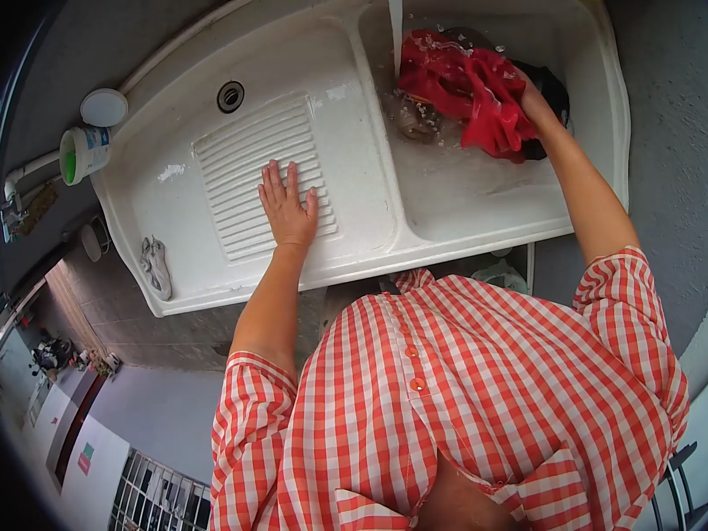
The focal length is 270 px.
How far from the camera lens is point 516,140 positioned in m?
0.300

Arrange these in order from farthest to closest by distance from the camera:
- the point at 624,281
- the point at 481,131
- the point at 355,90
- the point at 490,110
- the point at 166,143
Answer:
the point at 166,143, the point at 355,90, the point at 481,131, the point at 490,110, the point at 624,281

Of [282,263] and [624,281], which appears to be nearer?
[624,281]

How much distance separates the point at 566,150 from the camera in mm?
251

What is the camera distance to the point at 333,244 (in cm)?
50.1

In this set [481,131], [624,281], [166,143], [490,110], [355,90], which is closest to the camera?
[624,281]

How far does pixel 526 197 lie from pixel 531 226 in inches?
6.33

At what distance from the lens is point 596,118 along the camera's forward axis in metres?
0.369

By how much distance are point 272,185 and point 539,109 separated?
1.483 feet

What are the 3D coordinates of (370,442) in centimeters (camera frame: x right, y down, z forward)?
(0.8, 13.0, 16.9)

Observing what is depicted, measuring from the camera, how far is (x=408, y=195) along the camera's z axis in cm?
55.3

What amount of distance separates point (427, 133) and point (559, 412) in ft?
1.651

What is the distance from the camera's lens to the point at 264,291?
371 mm

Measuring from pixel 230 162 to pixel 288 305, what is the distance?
0.310m

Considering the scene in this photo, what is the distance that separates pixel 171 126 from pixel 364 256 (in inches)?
20.91

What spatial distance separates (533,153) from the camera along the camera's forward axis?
0.462 m

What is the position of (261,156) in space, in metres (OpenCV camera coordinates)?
(-0.176, -0.199, 0.452)

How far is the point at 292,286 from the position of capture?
15.96 inches

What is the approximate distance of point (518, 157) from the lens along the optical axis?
47.4 cm

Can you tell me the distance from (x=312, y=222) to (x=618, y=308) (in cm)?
45.1

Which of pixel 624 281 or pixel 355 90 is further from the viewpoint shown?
pixel 355 90

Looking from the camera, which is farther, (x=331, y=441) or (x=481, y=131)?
(x=481, y=131)

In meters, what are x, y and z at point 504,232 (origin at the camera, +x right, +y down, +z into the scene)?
(0.263, -0.058, 0.420)
